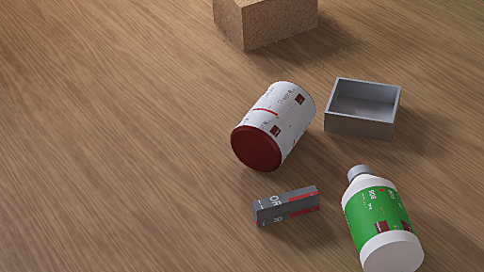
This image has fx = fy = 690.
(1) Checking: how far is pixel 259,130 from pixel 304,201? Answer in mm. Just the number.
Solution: 103
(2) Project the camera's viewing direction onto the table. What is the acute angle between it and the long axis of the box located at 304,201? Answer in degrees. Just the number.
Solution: 75
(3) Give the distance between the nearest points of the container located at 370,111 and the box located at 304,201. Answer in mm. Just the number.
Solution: 130
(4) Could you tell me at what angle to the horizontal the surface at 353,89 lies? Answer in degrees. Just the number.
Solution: 90
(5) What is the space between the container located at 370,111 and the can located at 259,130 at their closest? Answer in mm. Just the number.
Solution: 12
